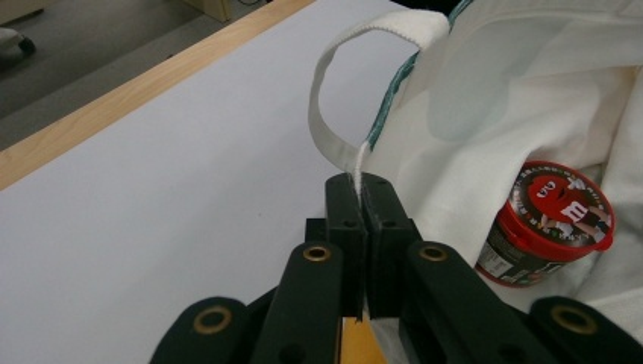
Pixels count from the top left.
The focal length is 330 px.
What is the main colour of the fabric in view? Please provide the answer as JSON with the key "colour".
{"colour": "white"}
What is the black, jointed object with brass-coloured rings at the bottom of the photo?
It is a robotic gripper with its fingers closed together.
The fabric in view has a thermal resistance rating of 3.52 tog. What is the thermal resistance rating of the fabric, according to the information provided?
3.52 tog
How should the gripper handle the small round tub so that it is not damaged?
The tub should be gripped gently around its sides and kept upright, without squeezing it hard.
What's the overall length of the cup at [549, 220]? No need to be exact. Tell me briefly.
The real-world length of the cup at [549, 220] comes to approximately 9 cm.
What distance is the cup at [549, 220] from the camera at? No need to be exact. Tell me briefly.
The depth of the cup at [549, 220] is 19 cm.
